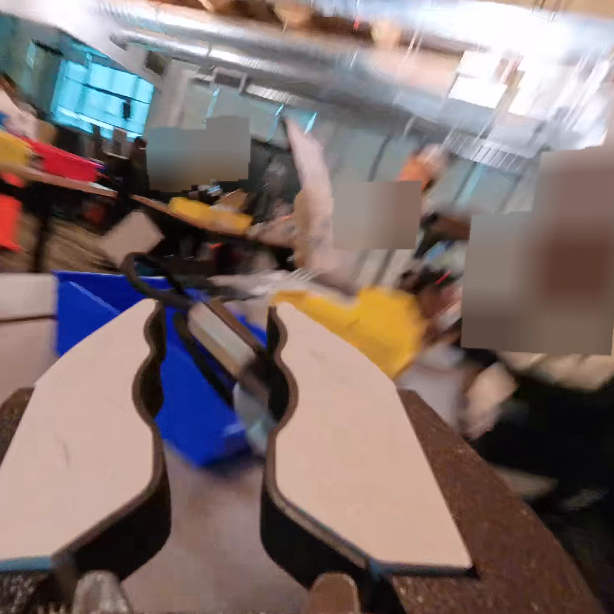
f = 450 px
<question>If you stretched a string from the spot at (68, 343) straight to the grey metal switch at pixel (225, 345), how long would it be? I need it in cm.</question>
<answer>About 41.3 cm, straight-line.</answer>
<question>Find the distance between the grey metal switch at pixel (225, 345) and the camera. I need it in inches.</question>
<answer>6.5 in.</answer>
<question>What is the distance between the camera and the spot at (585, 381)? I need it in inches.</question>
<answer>Close to 48.1 in.</answer>
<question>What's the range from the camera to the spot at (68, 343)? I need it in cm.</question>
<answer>Roughly 48.9 cm.</answer>
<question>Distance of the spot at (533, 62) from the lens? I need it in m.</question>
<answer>About 4.961 m.</answer>
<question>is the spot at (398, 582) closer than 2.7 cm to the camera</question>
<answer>No.</answer>
